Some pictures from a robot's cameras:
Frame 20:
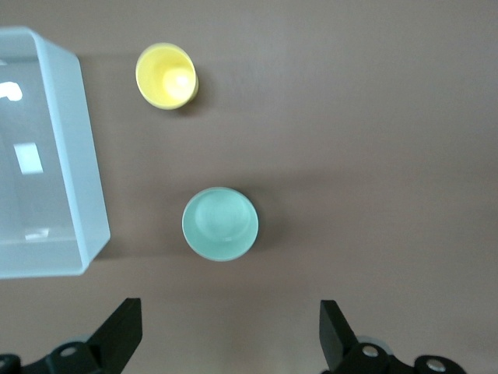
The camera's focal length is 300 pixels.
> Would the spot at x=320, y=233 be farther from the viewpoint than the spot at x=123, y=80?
yes
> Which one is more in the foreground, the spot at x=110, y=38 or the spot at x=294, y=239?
the spot at x=110, y=38
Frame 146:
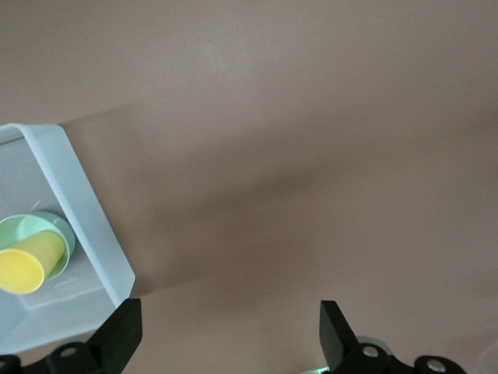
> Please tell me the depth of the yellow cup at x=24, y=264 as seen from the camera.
16.9 inches
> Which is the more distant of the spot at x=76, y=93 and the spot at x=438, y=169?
the spot at x=438, y=169
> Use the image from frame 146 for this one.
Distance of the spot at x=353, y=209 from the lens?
21.9 inches
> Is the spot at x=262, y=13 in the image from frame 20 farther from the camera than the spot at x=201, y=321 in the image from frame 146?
no
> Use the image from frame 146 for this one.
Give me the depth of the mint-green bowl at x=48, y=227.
20.0 inches
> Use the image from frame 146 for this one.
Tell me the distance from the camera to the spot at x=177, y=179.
20.4 inches
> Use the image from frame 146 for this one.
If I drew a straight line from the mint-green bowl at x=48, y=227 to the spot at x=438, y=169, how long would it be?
27.2 inches
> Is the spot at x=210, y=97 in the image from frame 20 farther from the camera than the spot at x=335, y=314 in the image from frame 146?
yes
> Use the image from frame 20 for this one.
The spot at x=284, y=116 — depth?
18.7 inches
